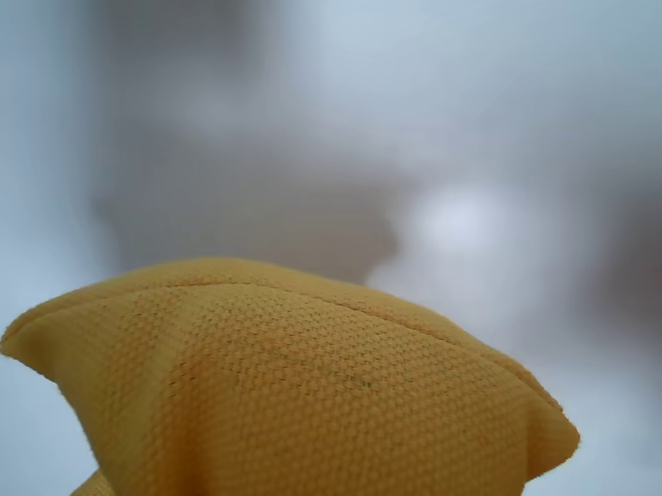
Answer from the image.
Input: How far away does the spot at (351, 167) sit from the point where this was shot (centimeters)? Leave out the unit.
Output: 12.6
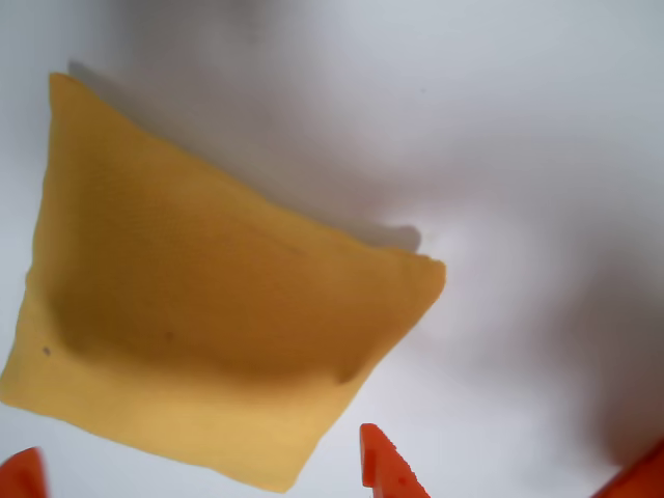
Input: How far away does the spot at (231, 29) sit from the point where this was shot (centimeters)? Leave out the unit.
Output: 10.6
